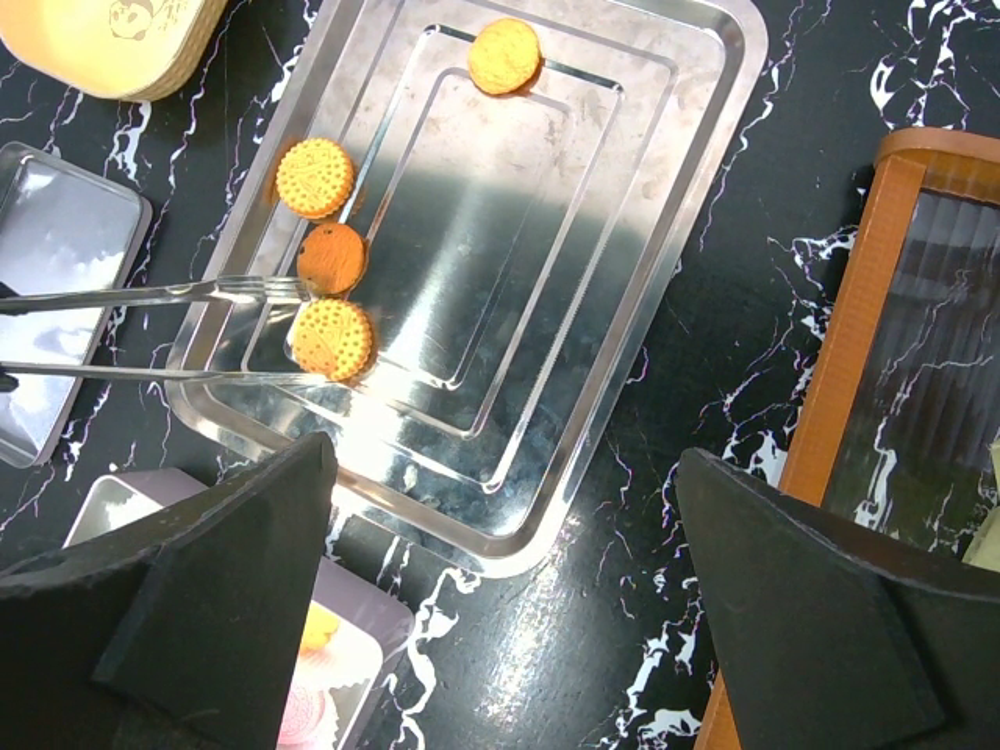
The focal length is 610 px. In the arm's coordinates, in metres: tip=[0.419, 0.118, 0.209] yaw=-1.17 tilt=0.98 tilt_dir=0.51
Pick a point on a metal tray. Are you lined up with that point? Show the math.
Metal tray: pixel (525, 219)
Where the gripper would land if it went straight down: (560, 452)
Gap right in the image ≈ -0.017 m
Gap up in the image ≈ 0.133 m
Image right, in the arm's axes = (cos(yaw), sin(yaw)) = (cos(-1.17), sin(-1.17)) = (0.390, -0.921)
Image up, in the arm's axes = (-sin(yaw), cos(yaw)) = (0.921, 0.390)
Move = gap right × image right + gap up × image up = -0.017 × (0.390, -0.921) + 0.133 × (0.921, 0.390) = (0.116, 0.068) m
New position = tip + move = (0.419, 0.118) + (0.116, 0.068) = (0.535, 0.186) m
Distance to move = √(0.116² + 0.068²) = 0.134 m
Lined up (within 0.02 m)? 0.134 ≥ 0.02, so no
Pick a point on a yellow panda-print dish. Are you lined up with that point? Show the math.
Yellow panda-print dish: pixel (133, 50)
Where the gripper would land if it went straight down: (560, 452)
Gap right in the image ≈ -0.277 m
Gap up in the image ≈ 0.265 m
Image right, in the arm's axes = (cos(yaw), sin(yaw)) = (cos(-1.17), sin(-1.17)) = (0.390, -0.921)
Image up, in the arm's axes = (-sin(yaw), cos(yaw)) = (0.921, 0.390)
Move = gap right × image right + gap up × image up = -0.277 × (0.390, -0.921) + 0.265 × (0.921, 0.390) = (0.136, 0.358) m
New position = tip + move = (0.419, 0.118) + (0.136, 0.358) = (0.555, 0.476) m
Distance to move = √(0.136² + 0.358²) = 0.383 m
Lined up (within 0.02 m)? 0.383 ≥ 0.02, so no
